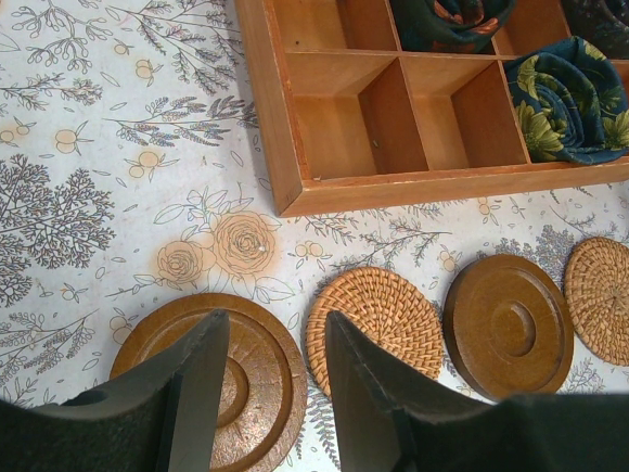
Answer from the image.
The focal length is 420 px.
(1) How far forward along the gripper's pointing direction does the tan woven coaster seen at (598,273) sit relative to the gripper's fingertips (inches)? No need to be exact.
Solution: 5 in.
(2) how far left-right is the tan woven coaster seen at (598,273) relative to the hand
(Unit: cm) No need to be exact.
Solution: Right by 26 cm.
